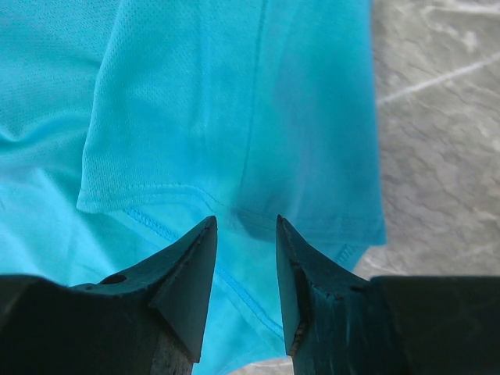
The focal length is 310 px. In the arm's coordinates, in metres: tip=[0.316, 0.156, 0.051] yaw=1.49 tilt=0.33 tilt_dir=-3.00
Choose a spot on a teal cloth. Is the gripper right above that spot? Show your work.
Teal cloth: at (155, 116)
Going straight down, the gripper lands at: (250, 194)
Gap right in the image ≈ -0.048 m
Gap up in the image ≈ 0.042 m
Image right, in the arm's axes = (cos(yaw), sin(yaw)) = (cos(1.49), sin(1.49)) = (0.081, 0.997)
Image up, in the arm's axes = (-sin(yaw), cos(yaw)) = (-0.997, 0.081)
Move = gap right × image right + gap up × image up = -0.048 × (0.081, 0.997) + 0.042 × (-0.997, 0.081) = (-0.046, -0.044) m
Target = tip + move = (0.316, 0.156) + (-0.046, -0.044) = (0.270, 0.112) m
Distance to move = √((-0.046)² + (-0.044)²) = 0.064 m
Lined up (within 0.02 m)? 0.064 ≥ 0.02, so no
